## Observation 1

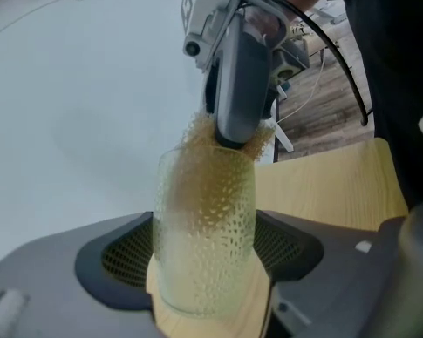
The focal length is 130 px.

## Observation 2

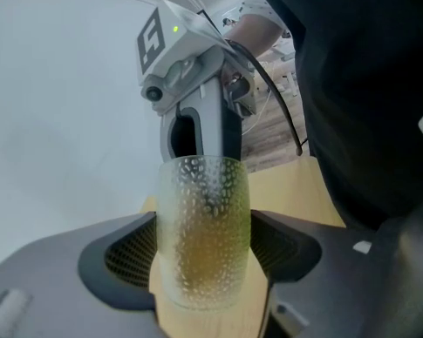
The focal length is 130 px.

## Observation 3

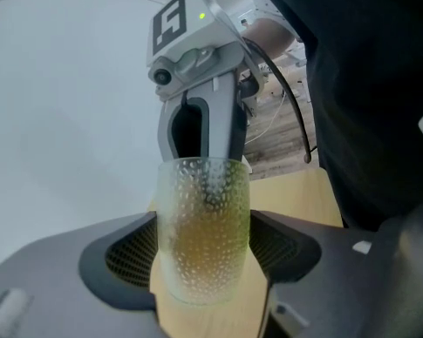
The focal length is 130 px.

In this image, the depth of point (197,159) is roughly 70 mm.
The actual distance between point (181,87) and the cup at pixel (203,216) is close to 113 mm.
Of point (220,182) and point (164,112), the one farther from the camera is point (164,112).
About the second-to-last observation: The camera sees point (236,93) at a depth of 124 mm.
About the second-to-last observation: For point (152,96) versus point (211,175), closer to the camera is point (211,175).
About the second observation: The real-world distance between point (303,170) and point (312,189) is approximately 46 mm.
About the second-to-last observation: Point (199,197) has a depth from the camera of 67 mm.
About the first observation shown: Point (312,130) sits 1104 mm from the camera.
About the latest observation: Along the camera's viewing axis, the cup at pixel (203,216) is 67 mm out.
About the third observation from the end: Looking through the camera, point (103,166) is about 377 mm away.
